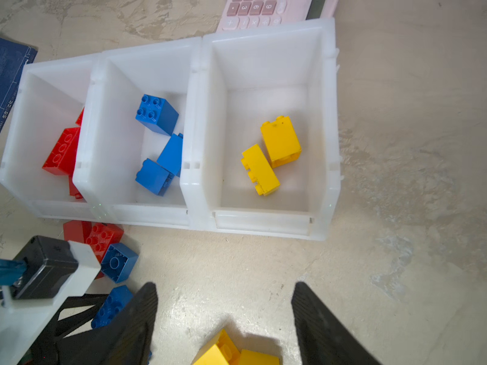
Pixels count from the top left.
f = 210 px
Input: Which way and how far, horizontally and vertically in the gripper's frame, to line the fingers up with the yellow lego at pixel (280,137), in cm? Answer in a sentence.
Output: The alignment correction needed for the yellow lego at pixel (280,137) in the gripper frame is 6.0 cm right and 2.7 cm up.
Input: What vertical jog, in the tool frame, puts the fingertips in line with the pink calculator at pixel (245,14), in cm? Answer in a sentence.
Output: The TCP, moving up or down in the gripper frame to center on the pink calculator at pixel (245,14), needs to go 14.7 cm up.
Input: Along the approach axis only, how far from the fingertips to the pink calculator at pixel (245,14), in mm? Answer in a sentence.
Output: The pink calculator at pixel (245,14) lies ahead of the gripper tips, along the gripper axis, by 269 mm.
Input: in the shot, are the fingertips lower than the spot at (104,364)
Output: No.
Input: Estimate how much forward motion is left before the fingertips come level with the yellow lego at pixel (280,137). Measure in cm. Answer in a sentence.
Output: The remaining forward travel before the fingers are even with the yellow lego at pixel (280,137) is 14.7 cm.
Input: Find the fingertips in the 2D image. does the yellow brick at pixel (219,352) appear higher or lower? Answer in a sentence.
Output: In the 2D image, the yellow brick at pixel (219,352) appears lower than the fingertips.
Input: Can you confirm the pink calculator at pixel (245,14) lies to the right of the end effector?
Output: Yes
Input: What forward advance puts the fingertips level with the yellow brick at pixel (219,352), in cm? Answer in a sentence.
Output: Only counting the approach direction, the yellow brick at pixel (219,352) is forward of the fingertip plane by 4.5 cm.
